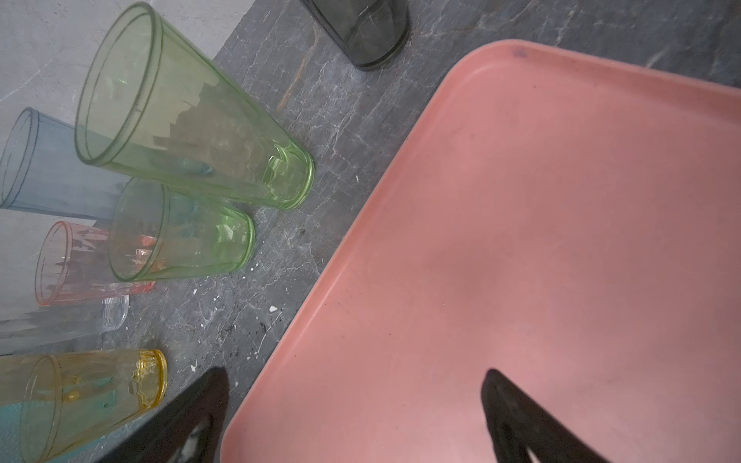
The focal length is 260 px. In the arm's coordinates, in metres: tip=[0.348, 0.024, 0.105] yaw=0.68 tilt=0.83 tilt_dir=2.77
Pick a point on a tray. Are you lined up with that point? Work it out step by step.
Tray: pixel (538, 251)
Spot straight below the gripper: (418, 340)
Offset right in the image: about 0.074 m
Offset up in the image: about 0.051 m
Image right, in the arm's axes = (cos(yaw), sin(yaw)) = (cos(0.68), sin(0.68)) = (0.778, 0.629)
Image up, in the arm's axes = (-sin(yaw), cos(yaw)) = (-0.629, 0.778)
Move = offset right * image right + offset up * image up = 0.074 * (0.778, 0.629) + 0.051 * (-0.629, 0.778) = (0.025, 0.086) m
Goal = tip + move = (0.348, 0.024) + (0.025, 0.086) = (0.373, 0.110) m
Length of the move = sqrt(0.025^2 + 0.086^2) = 0.090 m
Lined up (within 0.02 m)? 0.090 >= 0.02, so no
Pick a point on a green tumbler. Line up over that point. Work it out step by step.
Green tumbler: pixel (171, 124)
Spot straight below the gripper: (418, 340)
Offset right in the image: about -0.086 m
Offset up in the image: about 0.108 m
Image right, in the arm's axes = (cos(yaw), sin(yaw)) = (cos(0.68), sin(0.68)) = (0.778, 0.629)
Image up, in the arm's axes = (-sin(yaw), cos(yaw)) = (-0.629, 0.778)
Move = offset right * image right + offset up * image up = -0.086 * (0.778, 0.629) + 0.108 * (-0.629, 0.778) = (-0.135, 0.030) m
Goal = tip + move = (0.348, 0.024) + (-0.135, 0.030) = (0.213, 0.054) m
Length of the move = sqrt((-0.135)^2 + 0.030^2) = 0.138 m
Lined up to begin with (within 0.02 m)? 0.138 >= 0.02, so no
